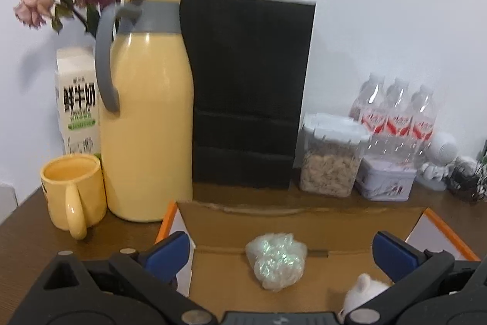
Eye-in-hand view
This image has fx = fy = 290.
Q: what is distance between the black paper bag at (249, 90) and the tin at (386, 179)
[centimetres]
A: 29.5
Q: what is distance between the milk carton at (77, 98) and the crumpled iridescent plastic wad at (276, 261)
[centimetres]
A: 39.3
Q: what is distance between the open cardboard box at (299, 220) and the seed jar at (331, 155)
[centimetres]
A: 18.7
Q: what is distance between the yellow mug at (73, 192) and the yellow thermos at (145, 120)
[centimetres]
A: 12.9
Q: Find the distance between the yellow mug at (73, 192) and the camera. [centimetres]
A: 27.9
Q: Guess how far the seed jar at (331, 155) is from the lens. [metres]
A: 0.489
